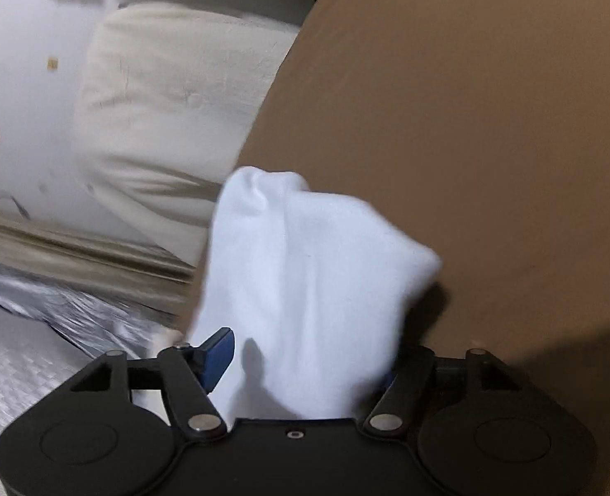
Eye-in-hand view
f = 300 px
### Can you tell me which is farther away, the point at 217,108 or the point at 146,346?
the point at 146,346

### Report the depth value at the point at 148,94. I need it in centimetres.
70.0 cm

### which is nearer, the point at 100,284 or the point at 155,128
the point at 155,128

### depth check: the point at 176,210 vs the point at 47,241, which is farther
the point at 47,241

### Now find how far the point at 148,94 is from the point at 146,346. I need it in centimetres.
94.1 cm

